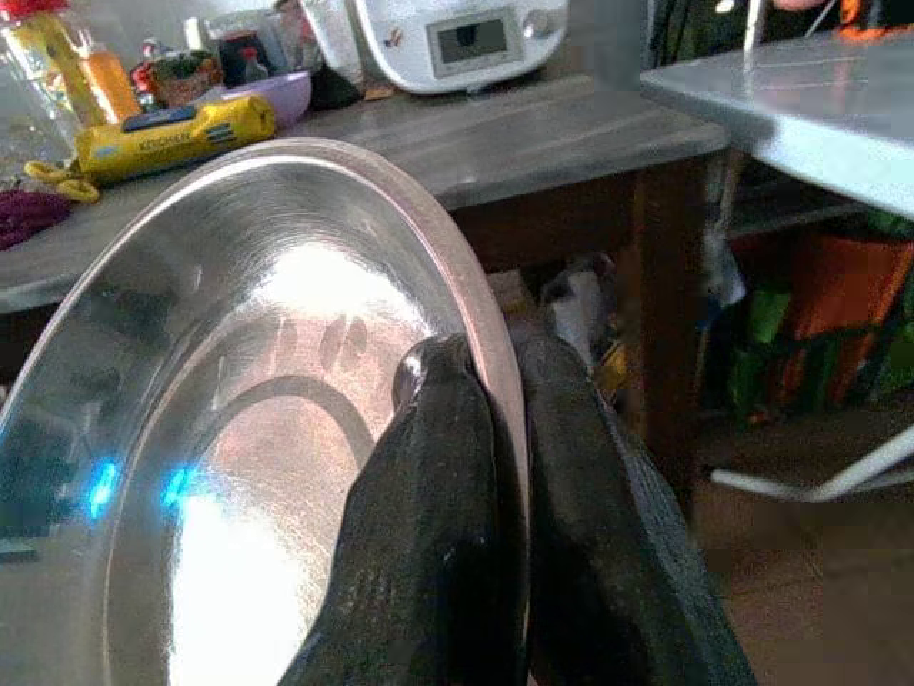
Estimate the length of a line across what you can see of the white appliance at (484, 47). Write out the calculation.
Real span ≈ 25.3 cm
Endpoints: (370, 47), (557, 47)
Span in pixels = 557 - 370 = 187 px
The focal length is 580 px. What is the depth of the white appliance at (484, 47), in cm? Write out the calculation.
Depth = focal length * real span / span in pixels = 580 * 25.3 / 187 = 78.5 cm
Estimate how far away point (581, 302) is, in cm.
102.6
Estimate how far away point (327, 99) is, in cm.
93.6
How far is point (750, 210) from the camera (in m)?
0.898
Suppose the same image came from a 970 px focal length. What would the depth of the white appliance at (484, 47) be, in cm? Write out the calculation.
Depth = focal length * real span / span in pixels = 970 * 25.3 / 187 = 131.2 cm
